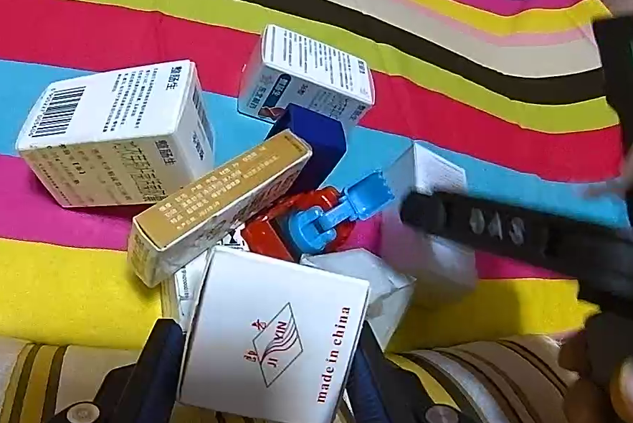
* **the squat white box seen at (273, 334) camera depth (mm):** 101
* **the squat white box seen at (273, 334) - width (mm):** 39
